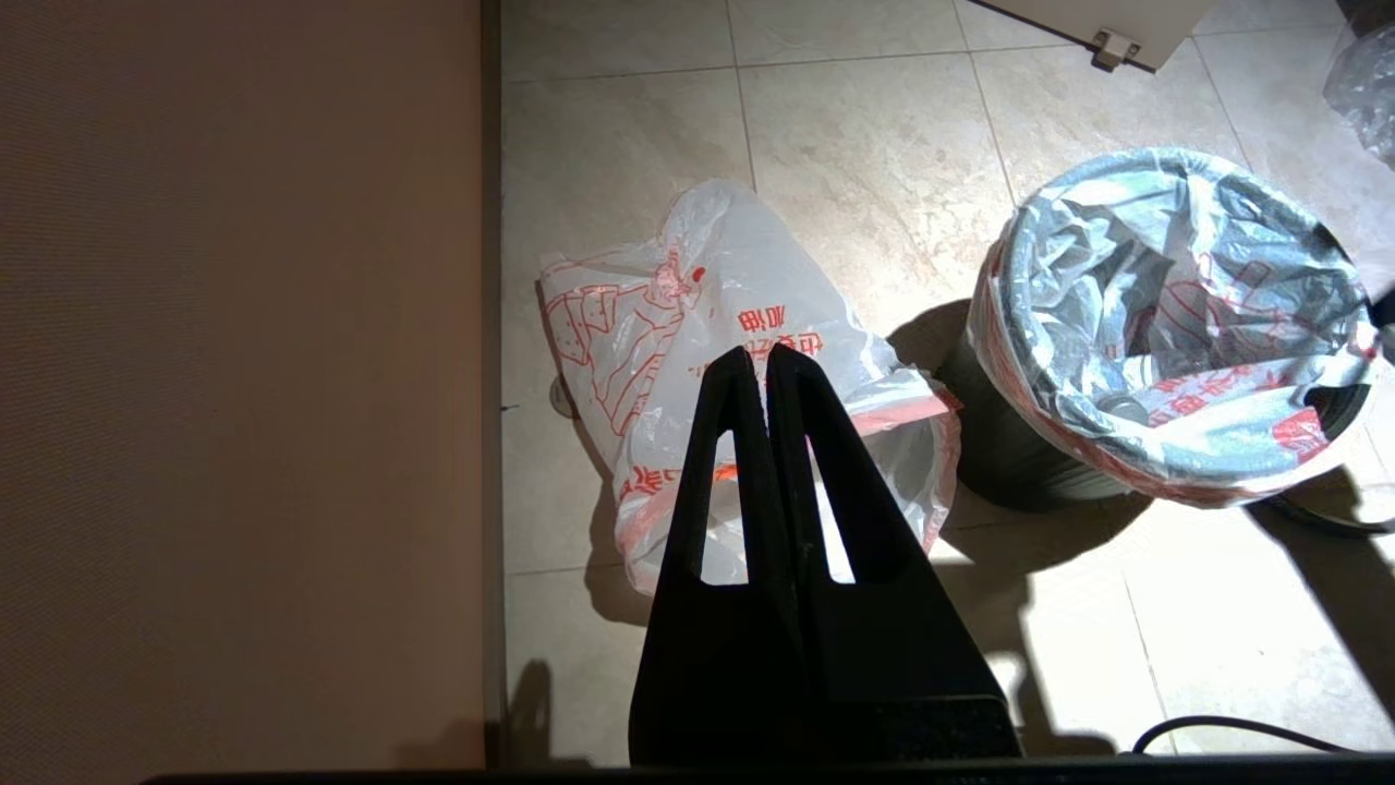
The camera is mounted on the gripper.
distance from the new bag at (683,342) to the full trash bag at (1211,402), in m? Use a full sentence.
The direct distance between the new bag at (683,342) and the full trash bag at (1211,402) works out to 0.367 m.

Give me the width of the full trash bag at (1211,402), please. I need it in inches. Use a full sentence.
In reality, the full trash bag at (1211,402) is 9.5 in wide.

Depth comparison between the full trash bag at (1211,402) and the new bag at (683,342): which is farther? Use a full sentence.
Between the full trash bag at (1211,402) and the new bag at (683,342), the greater distance from the camera belongs to the new bag.

